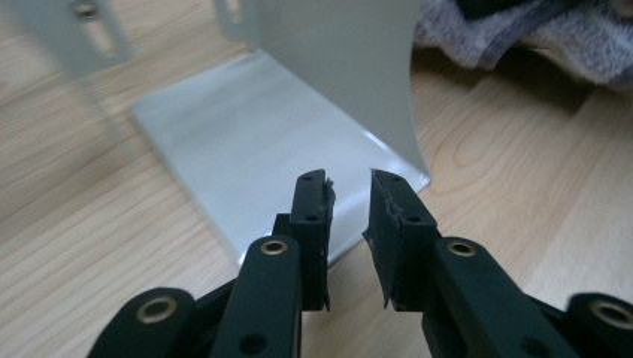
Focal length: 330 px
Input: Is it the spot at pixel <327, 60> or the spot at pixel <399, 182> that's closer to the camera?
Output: The spot at pixel <399, 182>.
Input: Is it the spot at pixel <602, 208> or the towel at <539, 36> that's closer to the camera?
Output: The spot at pixel <602, 208>.
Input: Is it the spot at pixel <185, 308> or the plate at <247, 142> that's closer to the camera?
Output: The spot at pixel <185, 308>.
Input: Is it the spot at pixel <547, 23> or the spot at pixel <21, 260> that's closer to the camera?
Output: The spot at pixel <21, 260>.
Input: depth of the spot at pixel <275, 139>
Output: Looks like 0.160 m.
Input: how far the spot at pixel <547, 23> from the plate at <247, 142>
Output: Close to 0.153 m.
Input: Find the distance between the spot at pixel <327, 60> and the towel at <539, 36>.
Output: That's roughly 0.104 m.
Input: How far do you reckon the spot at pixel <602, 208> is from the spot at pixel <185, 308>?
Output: They're about 0.164 m apart.
